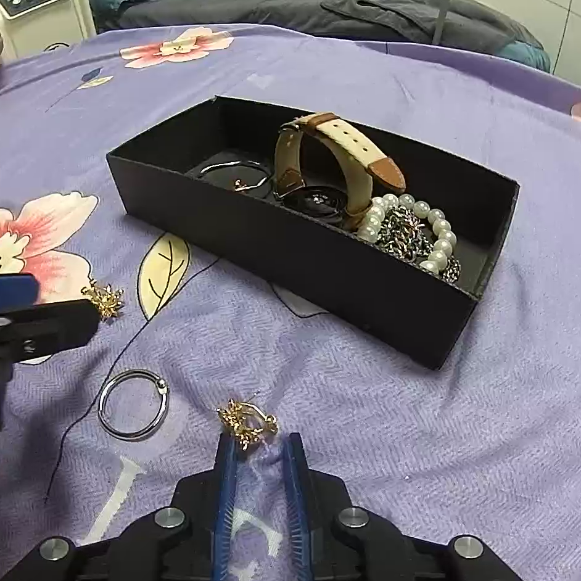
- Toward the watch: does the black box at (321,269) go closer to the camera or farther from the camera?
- farther
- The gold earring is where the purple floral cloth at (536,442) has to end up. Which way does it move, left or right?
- left
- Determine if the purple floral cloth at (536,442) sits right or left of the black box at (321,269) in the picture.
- right
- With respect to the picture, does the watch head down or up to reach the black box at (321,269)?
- down
